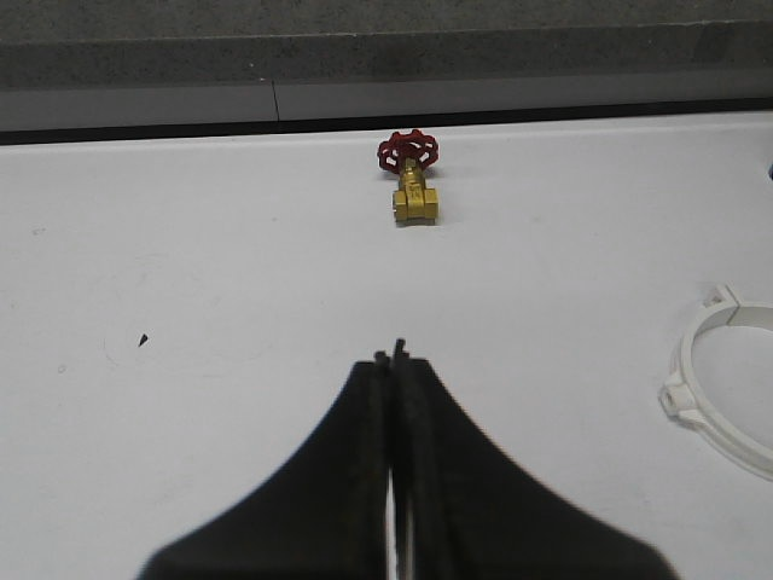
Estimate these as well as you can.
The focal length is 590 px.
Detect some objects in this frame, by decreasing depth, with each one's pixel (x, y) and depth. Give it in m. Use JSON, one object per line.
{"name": "brass valve", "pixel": [407, 156], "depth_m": 0.491}
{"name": "white plastic ring", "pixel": [681, 396], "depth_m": 0.362}

